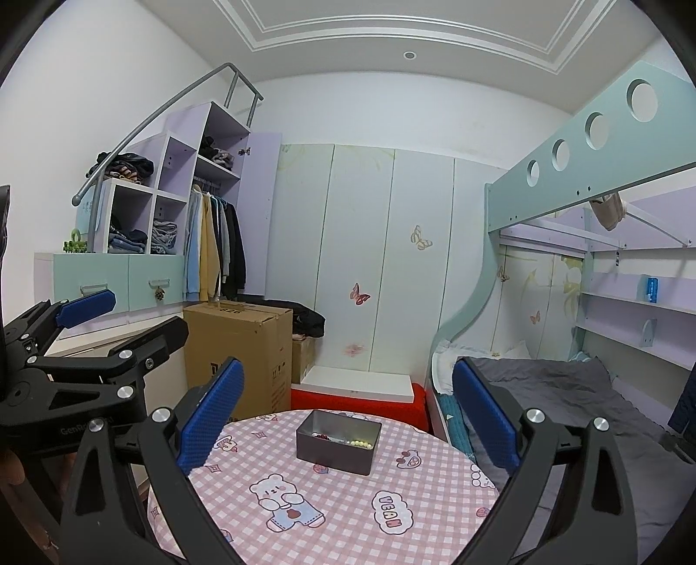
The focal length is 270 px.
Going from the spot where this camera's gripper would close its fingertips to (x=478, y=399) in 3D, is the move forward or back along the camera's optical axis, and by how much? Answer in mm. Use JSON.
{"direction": "back", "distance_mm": 40}

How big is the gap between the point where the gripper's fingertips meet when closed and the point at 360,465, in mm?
385

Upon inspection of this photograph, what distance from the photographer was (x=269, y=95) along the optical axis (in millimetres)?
1667

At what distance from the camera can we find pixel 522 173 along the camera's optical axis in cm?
96.6

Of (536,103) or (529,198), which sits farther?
(536,103)

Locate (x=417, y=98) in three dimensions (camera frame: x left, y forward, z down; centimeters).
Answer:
(-49.7, 153.2, -130.2)

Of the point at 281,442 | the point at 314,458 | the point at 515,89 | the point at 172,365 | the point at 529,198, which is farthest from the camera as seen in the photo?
the point at 515,89

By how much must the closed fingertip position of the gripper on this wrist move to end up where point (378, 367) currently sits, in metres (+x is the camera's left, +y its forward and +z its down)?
(-0.198, 1.532, 0.500)

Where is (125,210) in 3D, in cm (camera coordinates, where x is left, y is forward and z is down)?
(107.1, 93.2, -35.0)

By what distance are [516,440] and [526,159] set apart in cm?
128.7

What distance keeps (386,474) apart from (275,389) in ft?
2.655

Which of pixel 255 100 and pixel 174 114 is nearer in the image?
pixel 174 114

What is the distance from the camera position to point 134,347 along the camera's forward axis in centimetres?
9.6

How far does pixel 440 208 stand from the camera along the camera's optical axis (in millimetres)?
1546

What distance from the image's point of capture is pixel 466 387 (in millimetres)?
100

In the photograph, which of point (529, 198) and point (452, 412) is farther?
point (452, 412)

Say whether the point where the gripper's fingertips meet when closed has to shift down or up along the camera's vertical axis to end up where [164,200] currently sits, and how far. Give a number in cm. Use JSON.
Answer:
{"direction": "up", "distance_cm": 44.5}

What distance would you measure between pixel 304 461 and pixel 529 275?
1690 millimetres

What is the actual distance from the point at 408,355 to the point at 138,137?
2117 millimetres

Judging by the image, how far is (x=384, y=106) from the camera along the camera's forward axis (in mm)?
1568

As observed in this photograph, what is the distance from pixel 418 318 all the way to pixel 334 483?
1.332 m

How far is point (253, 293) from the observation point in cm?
166.2

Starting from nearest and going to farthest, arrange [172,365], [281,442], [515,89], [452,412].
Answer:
[281,442]
[172,365]
[452,412]
[515,89]

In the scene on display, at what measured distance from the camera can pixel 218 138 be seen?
157.6 cm

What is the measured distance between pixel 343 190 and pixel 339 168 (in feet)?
0.514

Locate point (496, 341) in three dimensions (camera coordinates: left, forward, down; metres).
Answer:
(-0.970, 1.529, 0.381)

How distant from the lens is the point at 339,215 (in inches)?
64.46
